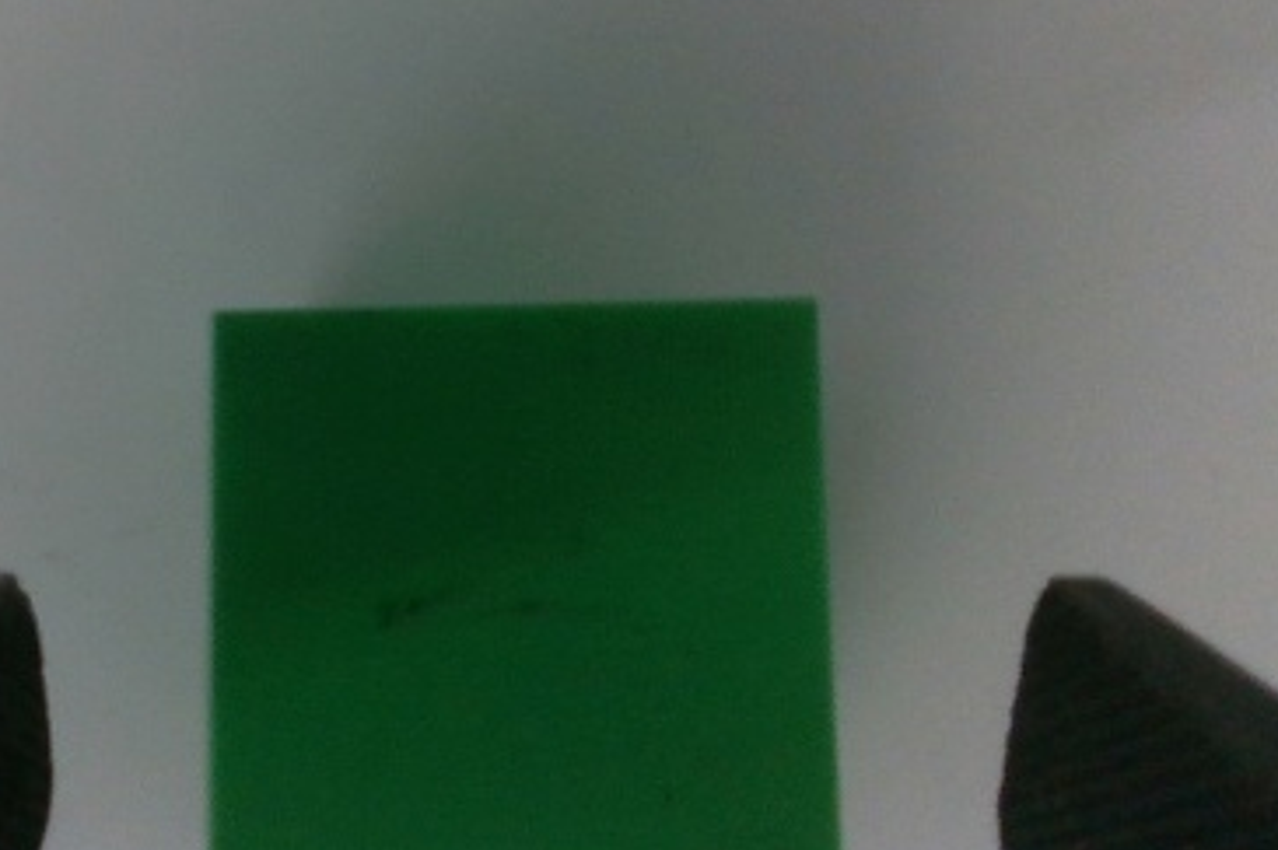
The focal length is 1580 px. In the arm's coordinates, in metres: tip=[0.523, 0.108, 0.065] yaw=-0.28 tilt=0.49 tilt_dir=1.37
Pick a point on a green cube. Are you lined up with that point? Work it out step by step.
Green cube: at (523, 603)
Spot straight below the gripper: (524, 687)
Gap right in the picture ≈ 0.000 m
Gap up in the picture ≈ 0.007 m
Picture right, in the arm's axes = (cos(yaw), sin(yaw)) = (cos(-0.28), sin(-0.28)) = (0.961, -0.276)
Picture up, in the arm's axes = (-sin(yaw), cos(yaw)) = (0.276, 0.961)
Move = gap right * picture right + gap up * picture up = 0.000 * (0.961, -0.276) + 0.007 * (0.276, 0.961) = (0.002, 0.007) m
Target = tip + move = (0.523, 0.108) + (0.002, 0.007) = (0.525, 0.115) m
Length of the move = sqrt(0.002^2 + 0.007^2) = 0.007 m
Lined up (within 0.02 m)? 0.007 < 0.02, so yes
